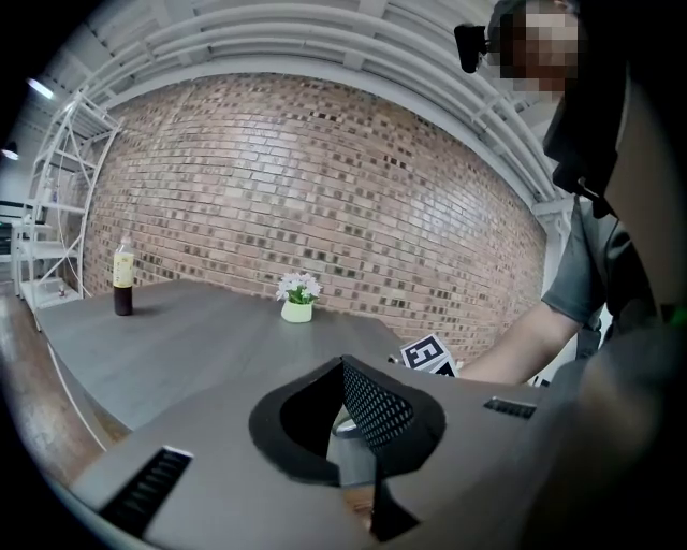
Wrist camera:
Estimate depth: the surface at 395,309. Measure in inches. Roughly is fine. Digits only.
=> 40
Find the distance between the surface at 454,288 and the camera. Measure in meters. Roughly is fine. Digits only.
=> 1.10
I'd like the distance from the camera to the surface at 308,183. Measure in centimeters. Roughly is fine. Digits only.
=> 84
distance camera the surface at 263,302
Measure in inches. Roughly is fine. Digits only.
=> 30
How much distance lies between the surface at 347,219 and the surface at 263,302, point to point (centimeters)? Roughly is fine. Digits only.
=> 64
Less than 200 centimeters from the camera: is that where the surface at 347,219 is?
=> Yes
